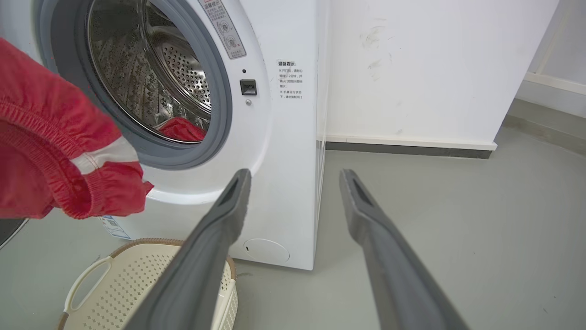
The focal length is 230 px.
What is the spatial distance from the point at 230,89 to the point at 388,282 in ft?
1.07

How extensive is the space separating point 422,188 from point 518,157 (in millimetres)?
501

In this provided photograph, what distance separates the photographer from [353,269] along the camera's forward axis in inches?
23.06

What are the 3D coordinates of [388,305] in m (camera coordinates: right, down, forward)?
(0.027, 0.040, 0.061)

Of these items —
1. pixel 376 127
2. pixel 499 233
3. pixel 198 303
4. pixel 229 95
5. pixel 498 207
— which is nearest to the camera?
pixel 198 303

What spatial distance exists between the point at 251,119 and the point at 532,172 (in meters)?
1.11

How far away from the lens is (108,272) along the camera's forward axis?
18.42 inches

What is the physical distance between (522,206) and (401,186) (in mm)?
383

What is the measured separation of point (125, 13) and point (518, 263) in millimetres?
1215

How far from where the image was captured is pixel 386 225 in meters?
0.08

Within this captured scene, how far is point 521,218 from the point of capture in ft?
2.20

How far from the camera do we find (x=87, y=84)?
1.403 ft

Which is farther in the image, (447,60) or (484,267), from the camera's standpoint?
(447,60)

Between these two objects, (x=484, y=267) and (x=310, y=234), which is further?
(x=484, y=267)

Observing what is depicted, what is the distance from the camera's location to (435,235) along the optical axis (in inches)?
25.56

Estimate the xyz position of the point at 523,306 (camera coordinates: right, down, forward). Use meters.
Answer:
(0.534, 0.333, 0.478)

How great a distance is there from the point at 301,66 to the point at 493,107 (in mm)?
893

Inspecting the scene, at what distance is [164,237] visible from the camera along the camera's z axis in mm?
595

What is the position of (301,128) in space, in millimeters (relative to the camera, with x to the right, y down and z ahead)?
(14, -49, 324)

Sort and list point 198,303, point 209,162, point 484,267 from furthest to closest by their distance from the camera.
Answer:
point 484,267, point 209,162, point 198,303

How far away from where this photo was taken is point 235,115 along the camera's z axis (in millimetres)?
356

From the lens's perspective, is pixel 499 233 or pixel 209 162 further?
pixel 499 233

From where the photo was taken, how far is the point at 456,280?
0.54 meters
